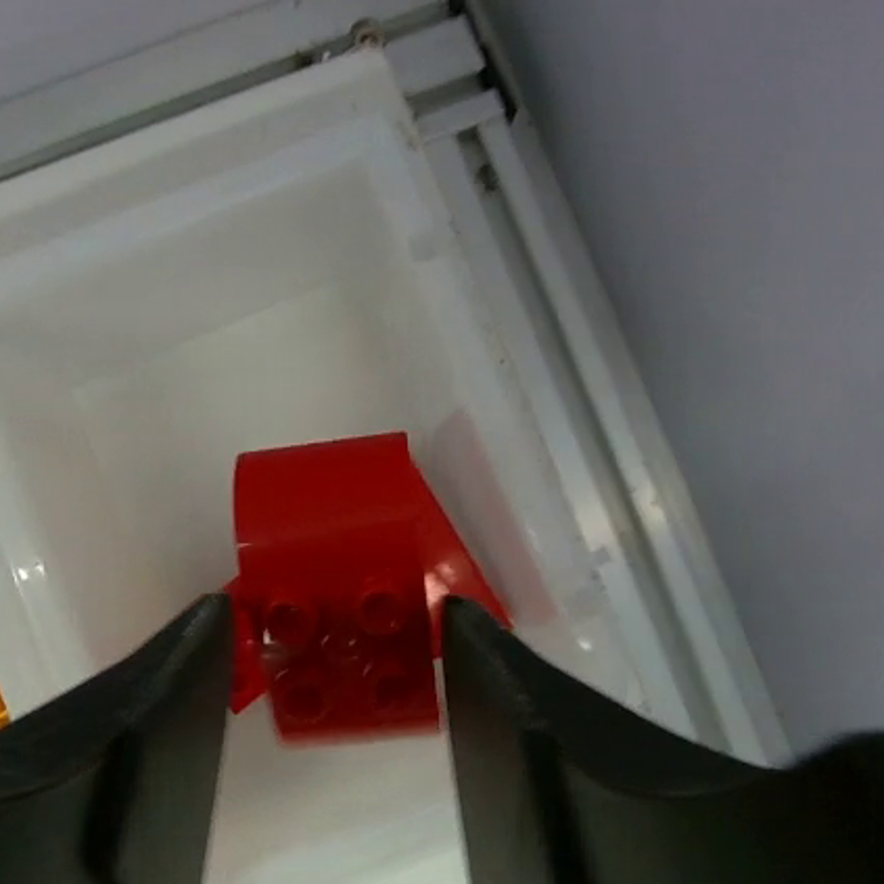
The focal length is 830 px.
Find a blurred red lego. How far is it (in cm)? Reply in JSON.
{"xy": [343, 648], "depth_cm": 14.4}
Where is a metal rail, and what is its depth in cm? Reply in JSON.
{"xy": [571, 314], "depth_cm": 27.2}
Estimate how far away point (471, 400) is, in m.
0.192
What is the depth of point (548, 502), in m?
0.188
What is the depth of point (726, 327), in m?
0.227
